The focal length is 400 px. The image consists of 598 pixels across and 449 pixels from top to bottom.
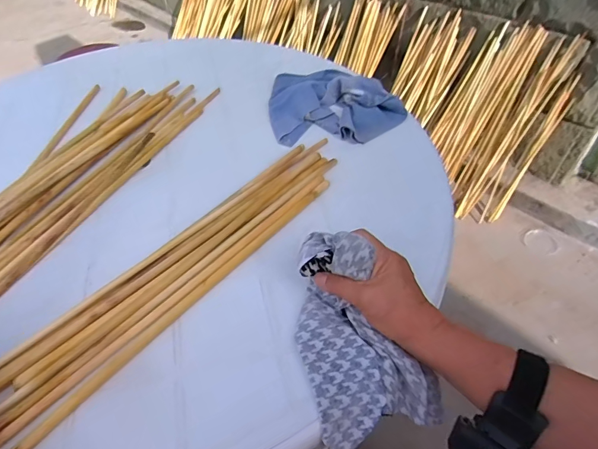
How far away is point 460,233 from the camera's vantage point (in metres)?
1.335

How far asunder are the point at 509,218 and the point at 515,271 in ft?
0.562

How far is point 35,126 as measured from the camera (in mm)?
645

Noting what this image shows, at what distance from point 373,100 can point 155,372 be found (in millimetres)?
505

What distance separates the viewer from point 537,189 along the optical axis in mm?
1291

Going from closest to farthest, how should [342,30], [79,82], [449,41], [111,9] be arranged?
1. [79,82]
2. [449,41]
3. [342,30]
4. [111,9]

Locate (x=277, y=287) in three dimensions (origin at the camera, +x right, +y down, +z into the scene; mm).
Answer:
(-25, 69, 440)

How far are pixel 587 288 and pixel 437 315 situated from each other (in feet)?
3.425

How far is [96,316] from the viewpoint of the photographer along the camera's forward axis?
39.5 cm

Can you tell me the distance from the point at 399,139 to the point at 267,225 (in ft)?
0.805

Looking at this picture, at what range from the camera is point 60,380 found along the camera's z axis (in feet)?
1.166

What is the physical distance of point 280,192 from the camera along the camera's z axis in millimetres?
531

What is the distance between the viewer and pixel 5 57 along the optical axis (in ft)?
6.448

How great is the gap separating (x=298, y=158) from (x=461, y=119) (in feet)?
3.087

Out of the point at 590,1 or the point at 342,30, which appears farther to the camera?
the point at 342,30

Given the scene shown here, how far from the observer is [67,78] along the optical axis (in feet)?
2.380

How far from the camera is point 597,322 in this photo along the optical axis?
1.104 metres

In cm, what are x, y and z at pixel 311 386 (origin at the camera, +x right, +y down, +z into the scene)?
(0.9, 14.6, 36.7)

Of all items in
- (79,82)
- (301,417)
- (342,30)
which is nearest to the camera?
(301,417)

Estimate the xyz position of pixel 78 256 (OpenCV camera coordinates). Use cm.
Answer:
(-26.9, 3.9, 45.5)

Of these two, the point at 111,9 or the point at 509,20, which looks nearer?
the point at 509,20

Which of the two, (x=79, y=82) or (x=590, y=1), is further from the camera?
(x=590, y=1)

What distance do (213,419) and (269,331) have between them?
9.7 cm
